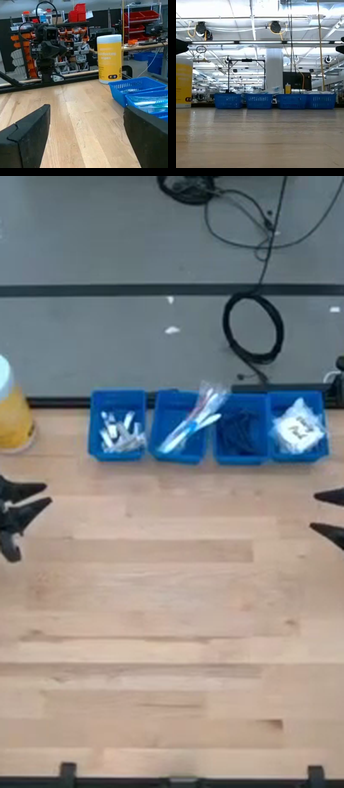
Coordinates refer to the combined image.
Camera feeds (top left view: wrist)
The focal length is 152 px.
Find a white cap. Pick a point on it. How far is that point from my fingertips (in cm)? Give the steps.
Where the fingertips would meet: pixel (85, 110), depth ≈ 10.9 cm
White cap: pixel (109, 39), depth ≈ 63.8 cm
Ahead = object depth - fingertip depth = 63.8 - 10.9 = 52.9 cm
Right of the fingertips ≈ 15.1 cm
Down from the fingertips ≈ -21.0 cm
Straight-line distance = sqrt(ahead^2 + right^2 + down^2) = sqrt(52.9^2 + 15.1^2 + (-21.0)^2) = 58.9 cm
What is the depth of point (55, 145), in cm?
35.7
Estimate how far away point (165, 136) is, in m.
0.063
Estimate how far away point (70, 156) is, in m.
0.323
